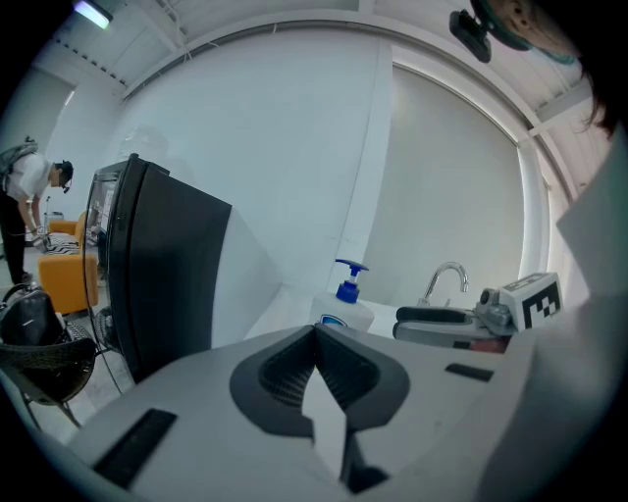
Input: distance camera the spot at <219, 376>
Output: approx. 42 mm
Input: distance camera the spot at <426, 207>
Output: approx. 651 mm
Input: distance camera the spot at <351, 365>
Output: approx. 63 mm
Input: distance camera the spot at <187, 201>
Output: approx. 311 mm
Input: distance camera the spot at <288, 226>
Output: approx. 517 mm
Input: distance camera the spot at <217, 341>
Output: approx. 556 mm
